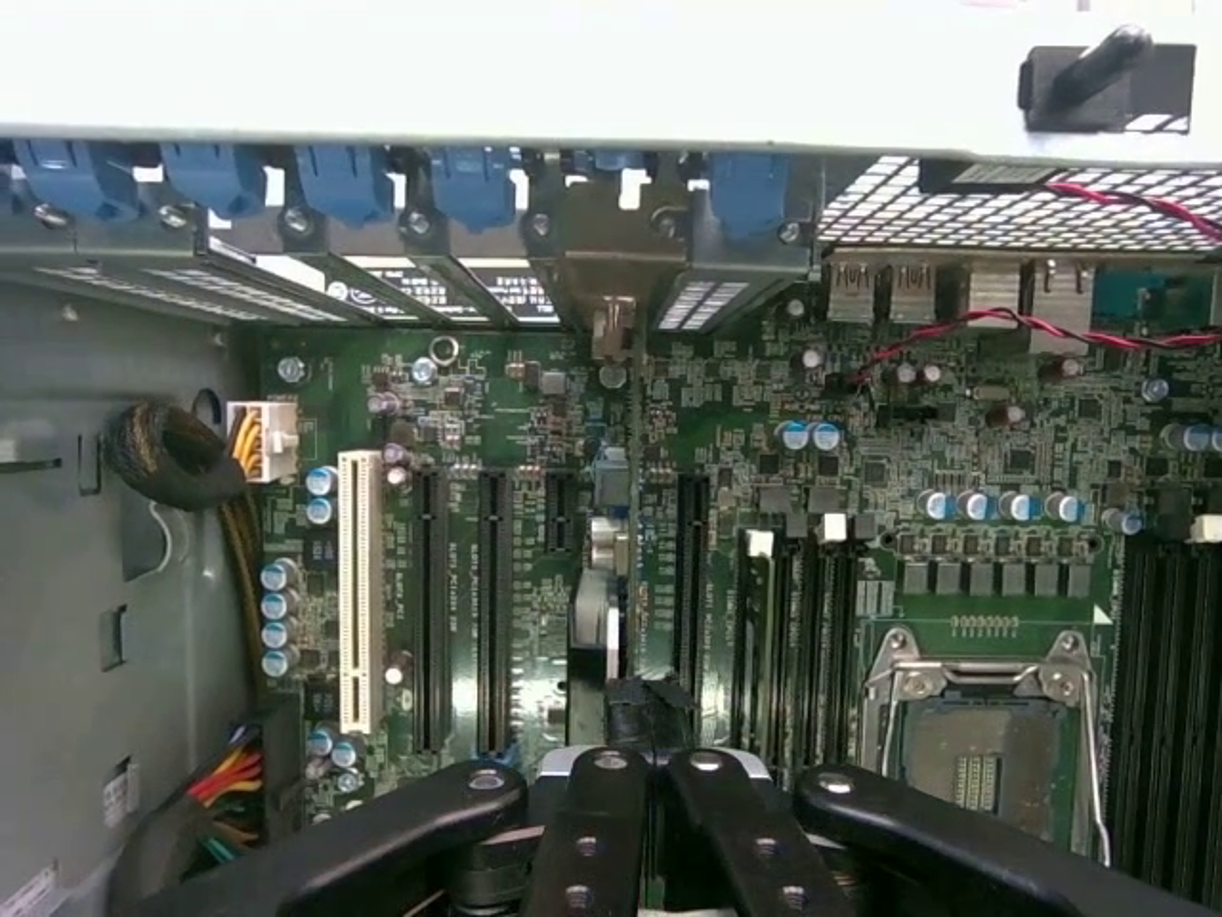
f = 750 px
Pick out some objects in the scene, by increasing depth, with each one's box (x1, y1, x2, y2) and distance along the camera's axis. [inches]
- blue plastic clip: [708, 153, 789, 241]; 4.4 in
- blue plastic clip: [15, 139, 139, 222]; 4.4 in
- blue plastic clip: [430, 147, 516, 233]; 4.4 in
- blue plastic clip: [294, 145, 393, 227]; 4.4 in
- blue plastic clip: [160, 143, 267, 220]; 4.4 in
- white PCI slot: [338, 451, 384, 734]; 8.7 in
- cylindrical capacitor: [304, 466, 338, 497]; 9.0 in
- cylindrical capacitor: [306, 497, 334, 525]; 9.0 in
- cylindrical capacitor: [260, 588, 300, 621]; 9.1 in
- cylindrical capacitor: [808, 420, 842, 451]; 9.1 in
- cylindrical capacitor: [775, 420, 810, 451]; 9.1 in
- cylindrical capacitor: [260, 558, 300, 592]; 9.1 in
- black memory slot: [475, 472, 512, 755]; 9.1 in
- cylindrical capacitor: [999, 491, 1035, 522]; 9.2 in
- cylindrical capacitor: [1044, 491, 1083, 523]; 9.2 in
- cylindrical capacitor: [957, 491, 989, 522]; 9.2 in
- black memory slot: [672, 474, 710, 703]; 9.2 in
- cylindrical capacitor: [916, 489, 951, 522]; 9.2 in
- cylindrical capacitor: [1161, 424, 1212, 453]; 9.2 in
- cylindrical capacitor: [1102, 508, 1144, 537]; 9.2 in

